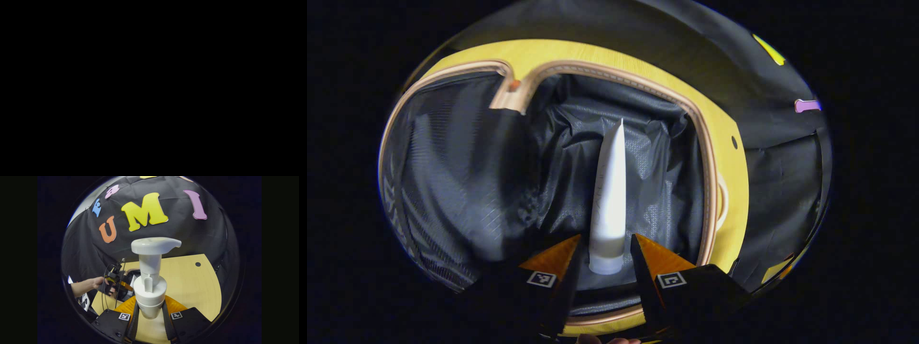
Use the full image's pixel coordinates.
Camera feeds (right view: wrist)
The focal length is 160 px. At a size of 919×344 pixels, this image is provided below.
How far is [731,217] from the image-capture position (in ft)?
1.234

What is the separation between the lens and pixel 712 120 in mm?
355

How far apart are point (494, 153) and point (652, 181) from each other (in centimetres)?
18.9

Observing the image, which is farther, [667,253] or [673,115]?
[673,115]

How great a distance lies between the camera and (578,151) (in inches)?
6.55

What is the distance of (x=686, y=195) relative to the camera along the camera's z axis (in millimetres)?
187

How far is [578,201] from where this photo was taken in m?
0.157

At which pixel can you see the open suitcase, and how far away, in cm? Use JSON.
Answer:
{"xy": [613, 81], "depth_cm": 14.0}

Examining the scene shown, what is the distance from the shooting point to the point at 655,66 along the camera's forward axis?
0.259 metres

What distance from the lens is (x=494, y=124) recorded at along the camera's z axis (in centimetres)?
8.3

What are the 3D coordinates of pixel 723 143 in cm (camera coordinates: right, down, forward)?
(34.3, -10.4, 36.7)

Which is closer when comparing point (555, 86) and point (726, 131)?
point (555, 86)

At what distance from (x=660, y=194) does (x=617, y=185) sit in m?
0.100

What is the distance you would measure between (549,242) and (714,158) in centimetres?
22.5

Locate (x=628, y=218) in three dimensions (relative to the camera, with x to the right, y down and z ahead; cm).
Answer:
(2.0, 6.5, 18.2)

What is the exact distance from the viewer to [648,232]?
19.1 centimetres

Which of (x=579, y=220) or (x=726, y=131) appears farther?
(x=726, y=131)
